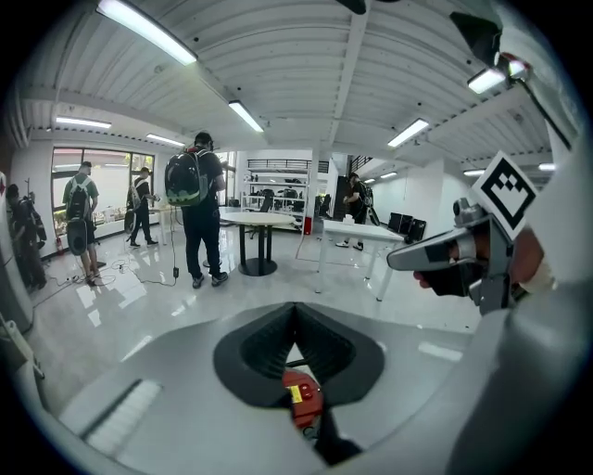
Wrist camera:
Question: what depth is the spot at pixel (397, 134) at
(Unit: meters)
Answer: approximately 2.190 meters

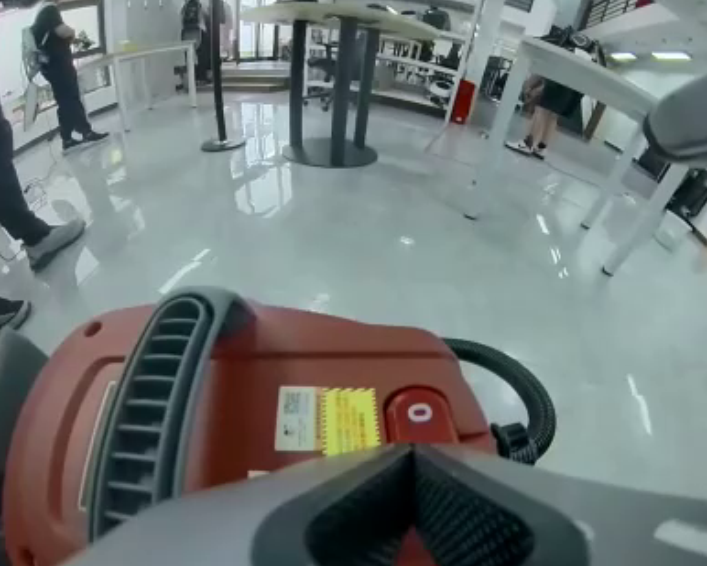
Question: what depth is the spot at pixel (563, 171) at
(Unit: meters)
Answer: approximately 2.205 meters

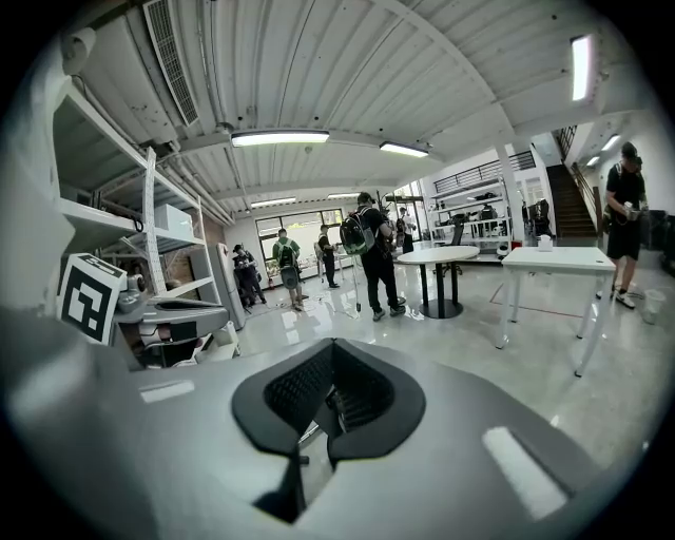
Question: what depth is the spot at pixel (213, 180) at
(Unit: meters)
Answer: approximately 2.536 meters

